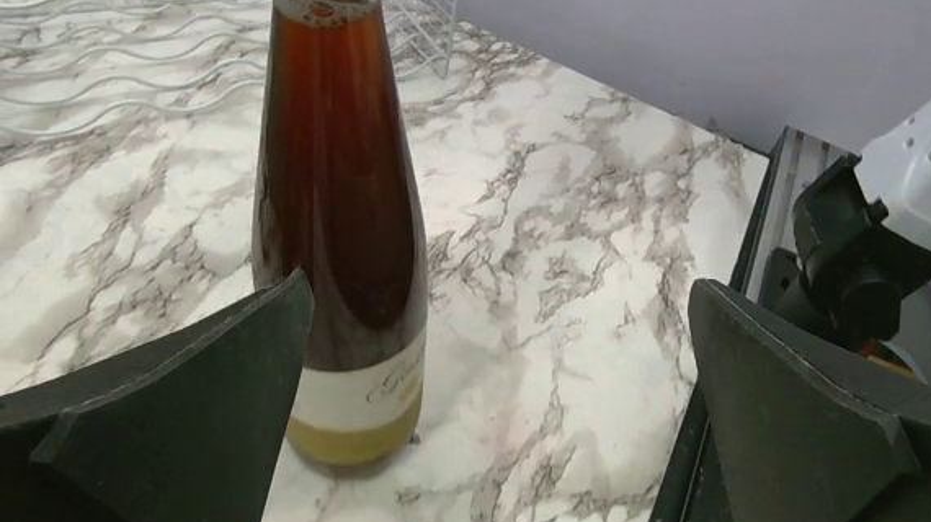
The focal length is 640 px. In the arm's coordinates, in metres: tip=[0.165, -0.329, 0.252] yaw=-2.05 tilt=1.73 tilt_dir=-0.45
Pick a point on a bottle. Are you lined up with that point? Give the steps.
Bottle: at (335, 198)
Spot straight below the gripper: below the image
Gap right in the image ≈ -0.053 m
Gap up in the image ≈ 0.071 m
Image right, in the arm's axes = (cos(yaw), sin(yaw)) = (cos(-2.05), sin(-2.05)) = (-0.461, -0.887)
Image up, in the arm's axes = (-sin(yaw), cos(yaw)) = (0.887, -0.461)
Move = gap right * image right + gap up * image up = -0.053 * (-0.461, -0.887) + 0.071 * (0.887, -0.461) = (0.087, 0.014) m
Goal = tip + move = (0.165, -0.329) + (0.087, 0.014) = (0.252, -0.315) m
Distance to move = sqrt(0.087^2 + 0.014^2) = 0.088 m
Lined up (within 0.02 m)? 0.088 >= 0.02, so no
